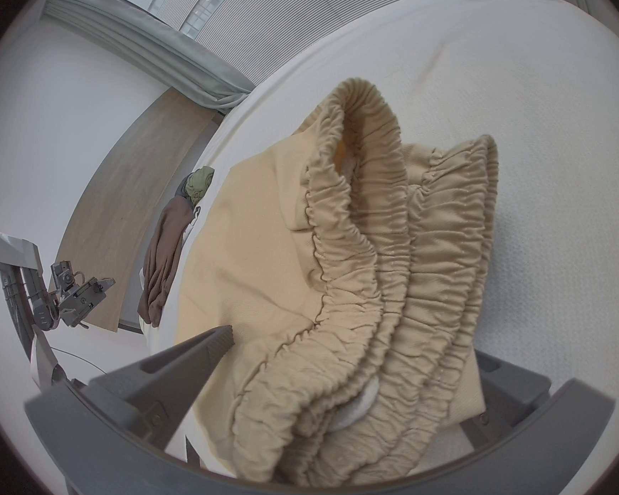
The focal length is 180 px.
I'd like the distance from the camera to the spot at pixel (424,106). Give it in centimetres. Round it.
9 centimetres
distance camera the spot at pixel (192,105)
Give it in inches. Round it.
36 inches
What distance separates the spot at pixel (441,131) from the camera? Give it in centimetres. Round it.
8 centimetres
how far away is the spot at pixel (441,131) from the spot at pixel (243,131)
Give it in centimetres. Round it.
49 centimetres
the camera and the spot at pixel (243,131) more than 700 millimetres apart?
Nope
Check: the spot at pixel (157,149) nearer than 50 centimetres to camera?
Nope
